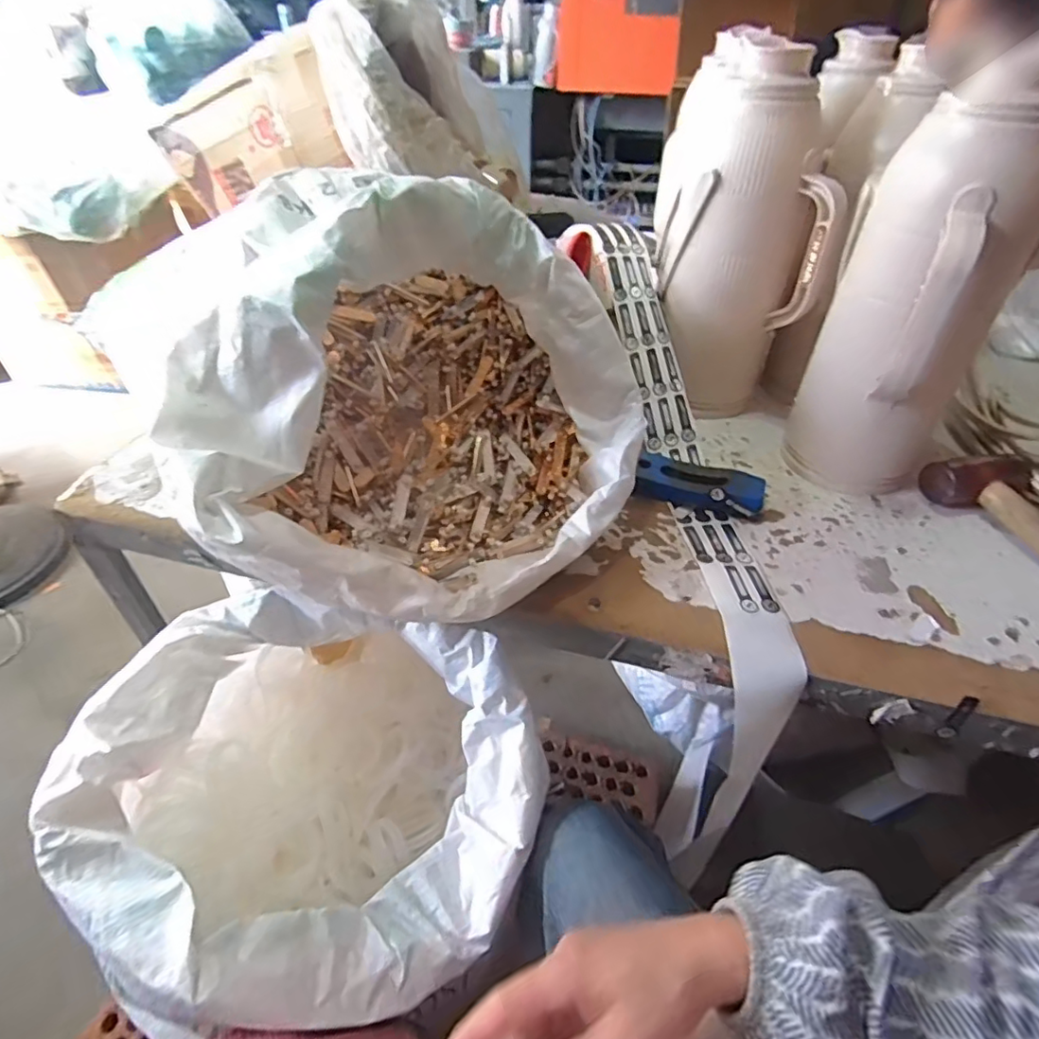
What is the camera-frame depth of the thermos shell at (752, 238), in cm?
63.3
